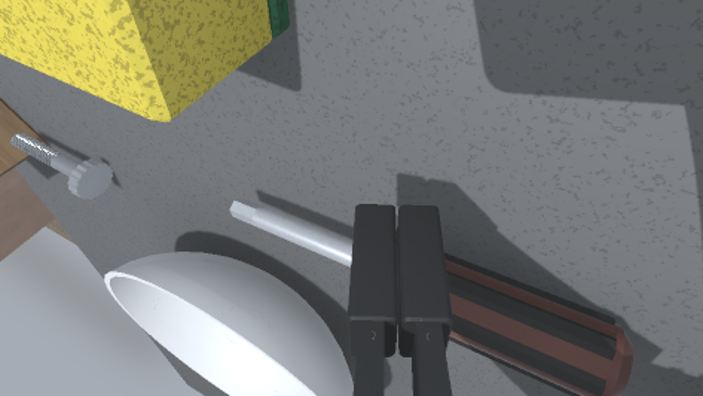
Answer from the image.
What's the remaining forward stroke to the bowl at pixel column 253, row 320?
About 16mm
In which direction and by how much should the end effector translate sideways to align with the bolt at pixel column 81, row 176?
141mm left
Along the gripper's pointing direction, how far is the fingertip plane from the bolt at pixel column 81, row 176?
About 77mm
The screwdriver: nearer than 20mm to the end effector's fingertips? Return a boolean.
False
